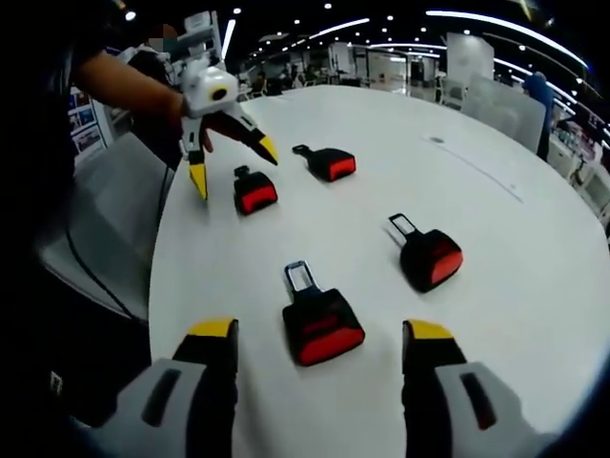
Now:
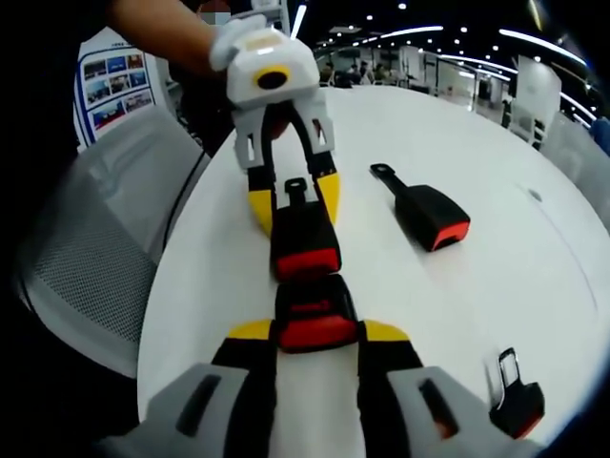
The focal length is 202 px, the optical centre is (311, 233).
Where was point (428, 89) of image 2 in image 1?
[359, 80]
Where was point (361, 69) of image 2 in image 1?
[292, 72]
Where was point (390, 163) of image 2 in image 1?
[306, 143]
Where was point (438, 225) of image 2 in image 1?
[329, 163]
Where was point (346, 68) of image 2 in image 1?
[277, 74]
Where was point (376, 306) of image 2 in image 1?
[299, 212]
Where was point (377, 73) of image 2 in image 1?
[308, 74]
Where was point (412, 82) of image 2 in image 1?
[343, 76]
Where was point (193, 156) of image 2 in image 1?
[162, 170]
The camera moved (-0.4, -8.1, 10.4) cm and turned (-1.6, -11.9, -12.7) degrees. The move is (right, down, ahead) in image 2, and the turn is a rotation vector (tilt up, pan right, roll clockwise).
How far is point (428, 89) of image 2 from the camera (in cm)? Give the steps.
In image 1: (359, 80)
Lens distortion: too large to triangulate
Depth ≈ 362.6 cm
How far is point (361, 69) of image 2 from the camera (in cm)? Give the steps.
In image 1: (292, 72)
Lens distortion: too large to triangulate
Depth ≈ 401.5 cm
